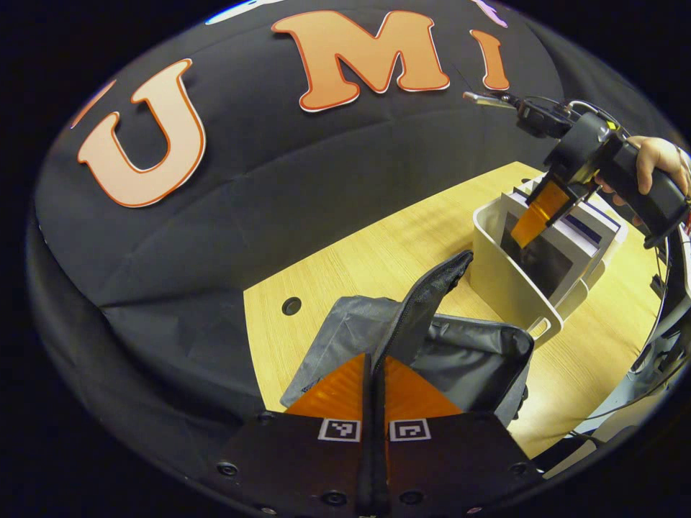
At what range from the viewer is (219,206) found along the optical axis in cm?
44.3

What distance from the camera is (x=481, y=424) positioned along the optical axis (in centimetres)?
5.1

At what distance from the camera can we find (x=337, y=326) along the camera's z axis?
0.46m

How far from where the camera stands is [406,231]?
24.80 inches

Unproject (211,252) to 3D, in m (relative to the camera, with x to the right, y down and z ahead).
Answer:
(-0.346, -0.020, 0.522)

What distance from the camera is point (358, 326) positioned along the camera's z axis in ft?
1.44

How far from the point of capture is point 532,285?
24.0cm

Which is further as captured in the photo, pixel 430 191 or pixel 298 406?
pixel 430 191

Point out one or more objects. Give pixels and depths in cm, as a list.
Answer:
- wooden table [369, 266]: 58.9 cm
- white bookshelf [509, 280]: 29.5 cm
- dark-covered book [545, 262]: 23.9 cm
- grey schoolbag [463, 352]: 32.9 cm

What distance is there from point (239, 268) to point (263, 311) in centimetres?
15.0

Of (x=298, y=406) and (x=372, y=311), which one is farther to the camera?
(x=372, y=311)

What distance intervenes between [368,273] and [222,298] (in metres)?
0.47

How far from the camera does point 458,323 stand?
1.145 feet

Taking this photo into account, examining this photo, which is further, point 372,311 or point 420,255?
point 420,255

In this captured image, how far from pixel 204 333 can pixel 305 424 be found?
814 millimetres

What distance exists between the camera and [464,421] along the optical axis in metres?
0.06

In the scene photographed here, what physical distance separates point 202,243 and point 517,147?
3.881 feet

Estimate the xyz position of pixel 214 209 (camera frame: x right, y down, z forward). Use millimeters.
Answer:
(-296, -125, 444)
